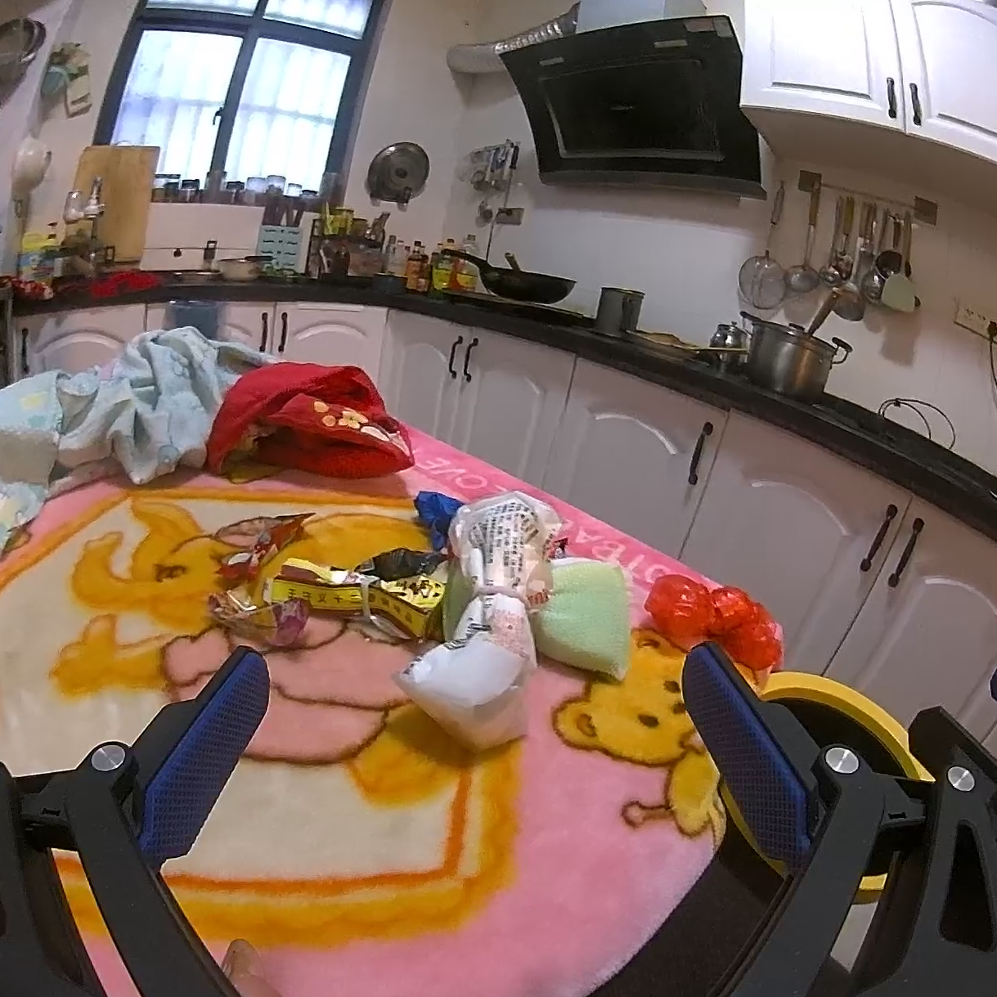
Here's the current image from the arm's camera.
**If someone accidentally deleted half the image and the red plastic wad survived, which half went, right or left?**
Left.

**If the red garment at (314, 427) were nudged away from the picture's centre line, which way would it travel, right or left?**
Left.

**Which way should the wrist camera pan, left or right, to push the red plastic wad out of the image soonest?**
Left.

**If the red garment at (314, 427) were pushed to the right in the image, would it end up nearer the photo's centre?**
Yes.

